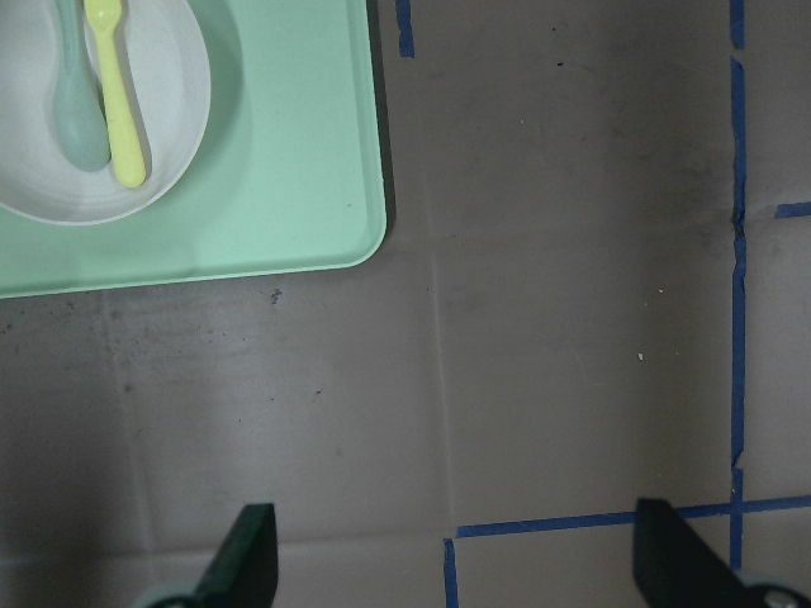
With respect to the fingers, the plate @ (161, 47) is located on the left.
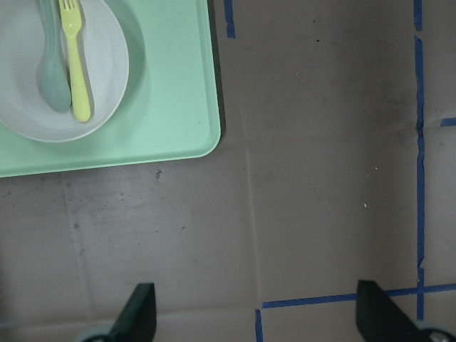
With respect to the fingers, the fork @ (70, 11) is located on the left.
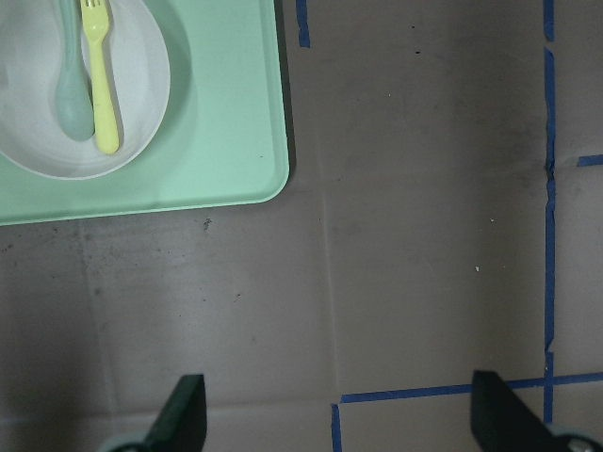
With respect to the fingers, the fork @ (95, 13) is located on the left.
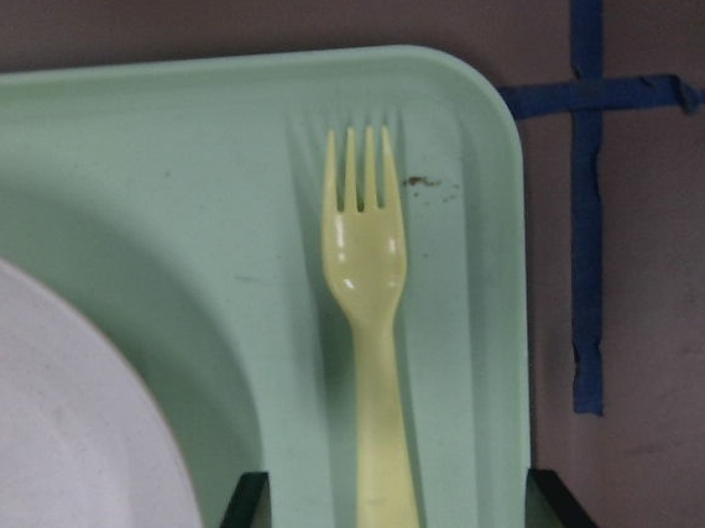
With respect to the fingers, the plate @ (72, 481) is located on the left.
